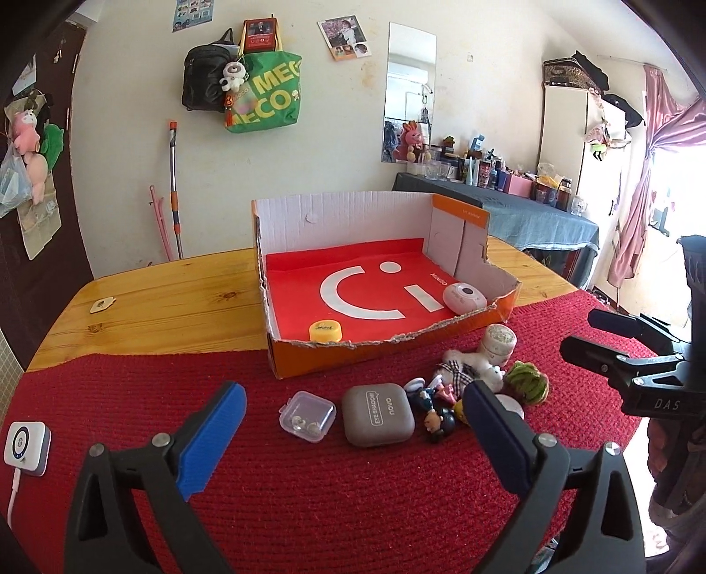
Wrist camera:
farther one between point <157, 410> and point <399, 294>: Point <399, 294>.
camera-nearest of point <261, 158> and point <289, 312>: Point <289, 312>.
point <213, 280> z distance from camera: 36 cm.
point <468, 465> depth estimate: 15 cm.
